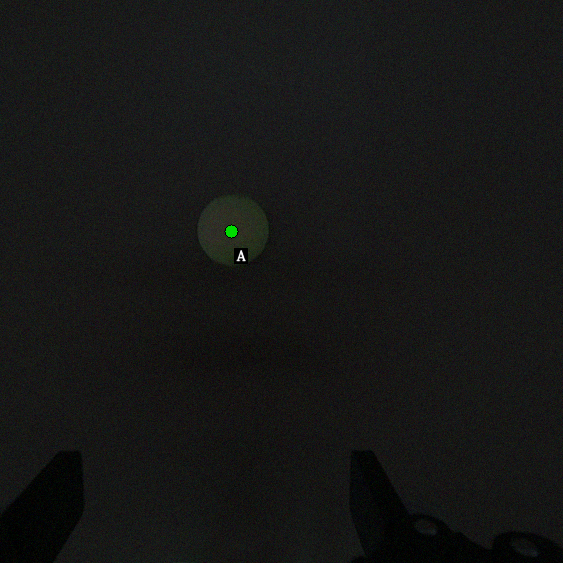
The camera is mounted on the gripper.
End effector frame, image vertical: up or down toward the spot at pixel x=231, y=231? That's a move up.
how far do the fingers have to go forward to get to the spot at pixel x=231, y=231 I'd say 0.243 m.
